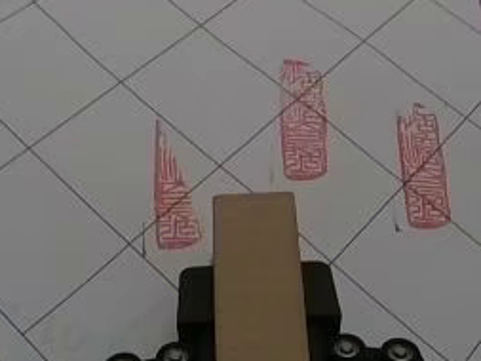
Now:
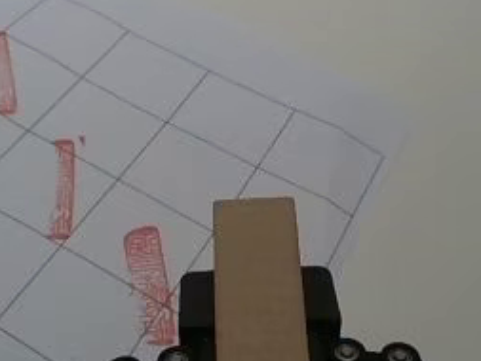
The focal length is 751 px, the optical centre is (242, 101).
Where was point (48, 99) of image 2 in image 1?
out of view
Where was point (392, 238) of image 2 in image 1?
out of view
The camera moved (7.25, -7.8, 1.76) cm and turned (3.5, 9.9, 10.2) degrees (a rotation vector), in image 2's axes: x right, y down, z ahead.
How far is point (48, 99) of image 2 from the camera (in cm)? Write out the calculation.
In image 1: out of view, so can't triangulate
Depth: about 29.7 cm
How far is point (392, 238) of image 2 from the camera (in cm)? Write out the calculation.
In image 1: out of view, so can't triangulate
Depth: about 28.0 cm
